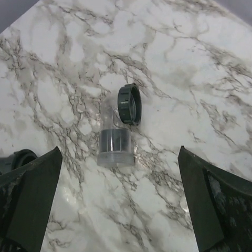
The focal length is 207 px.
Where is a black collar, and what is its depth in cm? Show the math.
Position in the image: (129, 103)
Edge pixels: (129, 84), (129, 124)
Size in the image = 124 - 84 = 40 px
Physical size ≈ 6.3 cm
Distance = focal length * physical size / size in the image = 207 * 6.3 / 40 = 32.6 cm
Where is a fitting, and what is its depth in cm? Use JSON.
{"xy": [114, 142], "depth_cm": 31.0}
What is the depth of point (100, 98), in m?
0.38
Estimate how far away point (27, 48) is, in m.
0.42
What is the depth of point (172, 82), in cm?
37.0
